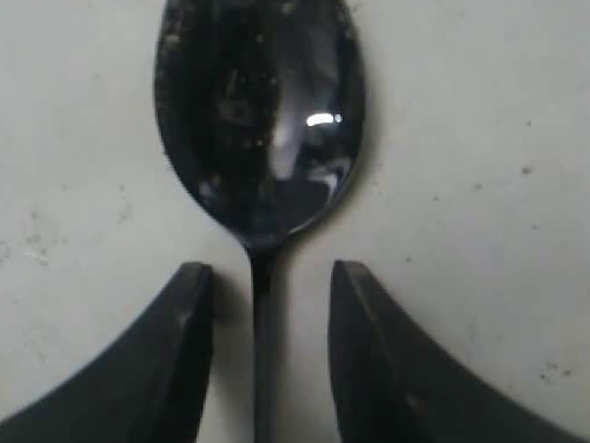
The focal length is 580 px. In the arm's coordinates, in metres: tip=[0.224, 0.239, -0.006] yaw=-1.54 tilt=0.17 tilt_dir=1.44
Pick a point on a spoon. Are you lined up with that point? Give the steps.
Spoon: at (259, 91)
Spot straight below the gripper: (274, 298)
Offset right in the image ≈ -0.004 m
Offset up in the image ≈ 0.045 m
Image right, in the arm's axes = (cos(yaw), sin(yaw)) = (cos(-1.54), sin(-1.54)) = (0.031, -1.000)
Image up, in the arm's axes = (-sin(yaw), cos(yaw)) = (1.000, 0.031)
Move = offset right × image right + offset up × image up = -0.004 × (0.031, -1.000) + 0.045 × (1.000, 0.031) = (0.045, 0.005) m
New position = tip + move = (0.224, 0.239) + (0.045, 0.005) = (0.269, 0.244) m
Distance to move = √(0.045² + 0.005²) = 0.045 m
Lined up (within 0.02 m)? 0.045 ≥ 0.02, so no
